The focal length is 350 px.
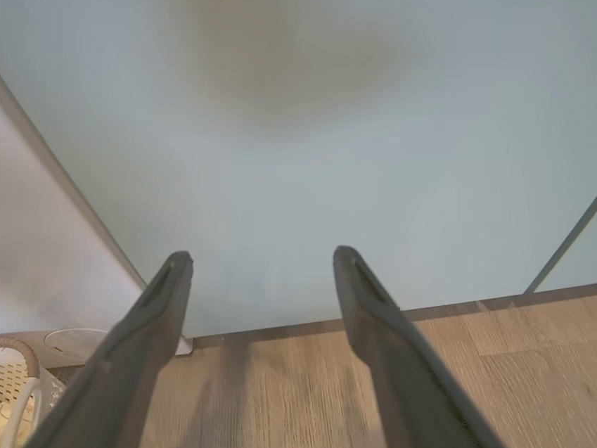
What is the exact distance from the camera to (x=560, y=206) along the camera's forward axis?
31.4 cm

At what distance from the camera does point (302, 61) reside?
0.18m

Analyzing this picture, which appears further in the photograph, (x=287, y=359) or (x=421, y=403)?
(x=287, y=359)

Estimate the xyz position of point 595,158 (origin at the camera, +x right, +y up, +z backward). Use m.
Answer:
(0.225, 0.050, -0.274)

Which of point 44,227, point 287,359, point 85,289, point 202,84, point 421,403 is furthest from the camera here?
point 287,359

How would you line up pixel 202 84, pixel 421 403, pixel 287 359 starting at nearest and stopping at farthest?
pixel 421 403
pixel 202 84
pixel 287 359

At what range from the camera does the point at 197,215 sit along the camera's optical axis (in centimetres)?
25.8

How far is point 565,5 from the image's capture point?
182mm

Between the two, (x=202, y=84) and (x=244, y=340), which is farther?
(x=244, y=340)

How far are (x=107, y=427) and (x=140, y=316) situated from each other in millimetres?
24

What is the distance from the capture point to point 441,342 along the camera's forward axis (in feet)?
1.59

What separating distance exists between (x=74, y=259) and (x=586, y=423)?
0.57m

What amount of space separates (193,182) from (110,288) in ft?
0.54

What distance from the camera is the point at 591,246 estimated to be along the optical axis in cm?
37.3

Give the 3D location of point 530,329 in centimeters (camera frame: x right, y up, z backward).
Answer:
(31.0, -14.1, -48.7)

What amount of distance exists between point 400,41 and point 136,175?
178 millimetres

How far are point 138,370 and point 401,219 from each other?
258mm

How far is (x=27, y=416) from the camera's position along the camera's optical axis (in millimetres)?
312

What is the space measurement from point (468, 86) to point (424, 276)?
21.7 centimetres

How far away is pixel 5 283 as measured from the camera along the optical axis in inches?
11.34

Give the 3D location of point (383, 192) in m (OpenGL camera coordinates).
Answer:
(0.064, 0.024, -0.268)

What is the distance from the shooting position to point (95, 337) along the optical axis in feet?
1.27

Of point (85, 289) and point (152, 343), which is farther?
point (85, 289)
